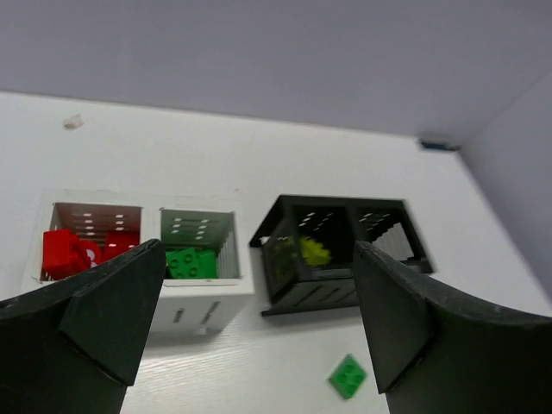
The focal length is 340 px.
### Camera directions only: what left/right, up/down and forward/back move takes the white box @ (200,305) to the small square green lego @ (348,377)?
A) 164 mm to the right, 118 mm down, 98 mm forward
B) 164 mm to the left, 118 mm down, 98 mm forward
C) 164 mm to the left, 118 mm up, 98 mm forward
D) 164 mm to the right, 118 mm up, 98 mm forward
A

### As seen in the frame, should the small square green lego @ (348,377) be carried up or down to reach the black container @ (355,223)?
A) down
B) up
B

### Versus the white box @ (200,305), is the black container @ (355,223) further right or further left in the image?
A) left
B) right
B

